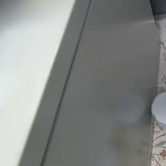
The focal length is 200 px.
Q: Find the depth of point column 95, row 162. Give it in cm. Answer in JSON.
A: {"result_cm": 20.7}
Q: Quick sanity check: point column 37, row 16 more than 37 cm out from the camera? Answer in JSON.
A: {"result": false}
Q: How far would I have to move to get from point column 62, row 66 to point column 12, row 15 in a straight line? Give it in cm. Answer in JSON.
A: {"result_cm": 9.8}
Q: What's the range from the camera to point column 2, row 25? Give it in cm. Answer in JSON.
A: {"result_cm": 23.0}
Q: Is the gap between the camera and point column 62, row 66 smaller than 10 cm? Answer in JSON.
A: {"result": false}
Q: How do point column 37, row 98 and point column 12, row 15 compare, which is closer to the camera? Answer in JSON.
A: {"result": "point column 37, row 98"}
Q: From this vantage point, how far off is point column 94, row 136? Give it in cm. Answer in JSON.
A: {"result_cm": 20.7}
